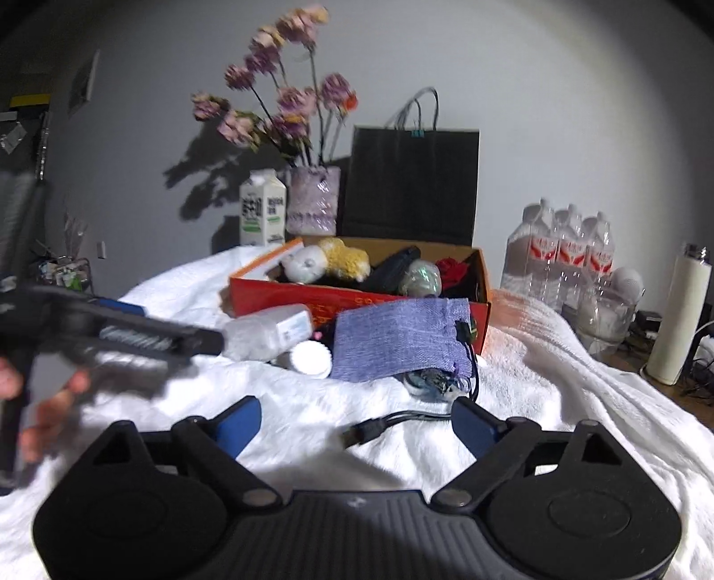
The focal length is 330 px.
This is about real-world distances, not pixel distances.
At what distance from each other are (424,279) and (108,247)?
1549 millimetres

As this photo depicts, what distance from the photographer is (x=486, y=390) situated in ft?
0.99

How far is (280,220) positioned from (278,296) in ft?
1.15

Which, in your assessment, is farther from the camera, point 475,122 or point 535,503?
point 475,122

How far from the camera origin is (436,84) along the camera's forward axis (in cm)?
57.2

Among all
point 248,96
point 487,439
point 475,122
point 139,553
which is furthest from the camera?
point 248,96

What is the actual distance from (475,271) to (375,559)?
49.6cm

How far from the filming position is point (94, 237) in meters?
1.27

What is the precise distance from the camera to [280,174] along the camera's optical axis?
79.2cm

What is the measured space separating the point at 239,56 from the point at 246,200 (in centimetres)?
54.6

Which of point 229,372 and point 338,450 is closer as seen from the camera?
point 338,450

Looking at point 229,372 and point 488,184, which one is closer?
point 229,372

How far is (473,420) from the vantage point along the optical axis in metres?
0.11

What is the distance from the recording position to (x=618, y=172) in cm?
48.4

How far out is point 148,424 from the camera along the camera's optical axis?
0.22m

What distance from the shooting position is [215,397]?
0.920ft

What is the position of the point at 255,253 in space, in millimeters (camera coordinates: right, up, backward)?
(-189, 125, -575)

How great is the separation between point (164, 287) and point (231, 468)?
1.593 feet

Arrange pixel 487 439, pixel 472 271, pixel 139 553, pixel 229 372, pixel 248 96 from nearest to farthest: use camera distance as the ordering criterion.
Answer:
pixel 139 553 < pixel 487 439 < pixel 229 372 < pixel 472 271 < pixel 248 96

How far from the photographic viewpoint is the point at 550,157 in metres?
0.54

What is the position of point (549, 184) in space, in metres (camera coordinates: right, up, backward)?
(0.392, 0.282, -0.561)

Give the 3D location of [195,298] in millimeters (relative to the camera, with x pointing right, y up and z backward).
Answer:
(-250, 36, -464)

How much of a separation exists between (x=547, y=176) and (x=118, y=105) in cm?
167.4
